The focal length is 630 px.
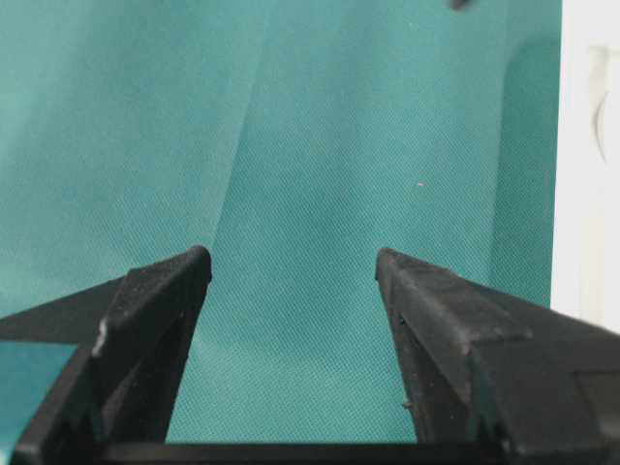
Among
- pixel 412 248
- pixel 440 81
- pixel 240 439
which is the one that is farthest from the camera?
pixel 440 81

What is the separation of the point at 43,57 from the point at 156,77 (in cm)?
5.4

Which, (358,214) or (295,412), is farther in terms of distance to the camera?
(358,214)

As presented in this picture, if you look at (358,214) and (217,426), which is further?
(358,214)

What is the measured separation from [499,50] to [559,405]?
0.889ft

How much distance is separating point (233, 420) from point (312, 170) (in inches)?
4.51

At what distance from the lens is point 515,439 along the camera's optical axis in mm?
79

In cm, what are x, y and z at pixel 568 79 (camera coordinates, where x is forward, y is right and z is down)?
(26.1, 10.9, -6.7)

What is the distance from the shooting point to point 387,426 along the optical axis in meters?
0.255

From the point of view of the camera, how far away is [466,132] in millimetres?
299

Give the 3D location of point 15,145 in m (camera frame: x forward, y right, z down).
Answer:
(0.282, -0.130, -0.043)

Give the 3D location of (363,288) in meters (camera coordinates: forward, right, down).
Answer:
(0.272, 0.025, 0.020)

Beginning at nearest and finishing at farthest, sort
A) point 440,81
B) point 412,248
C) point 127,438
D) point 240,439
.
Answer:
point 127,438 < point 240,439 < point 412,248 < point 440,81

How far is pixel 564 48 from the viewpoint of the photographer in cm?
26.7

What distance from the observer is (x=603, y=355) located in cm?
8.5

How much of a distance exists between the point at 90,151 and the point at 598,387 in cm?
25.1

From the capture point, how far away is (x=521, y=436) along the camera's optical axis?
7.9 cm

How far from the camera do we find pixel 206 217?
0.278 metres

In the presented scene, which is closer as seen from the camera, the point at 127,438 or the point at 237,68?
the point at 127,438

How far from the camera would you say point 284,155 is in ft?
0.949

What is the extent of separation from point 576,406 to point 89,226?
0.234 metres

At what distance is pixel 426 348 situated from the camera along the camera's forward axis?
0.120 meters

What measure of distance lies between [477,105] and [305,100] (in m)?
0.083
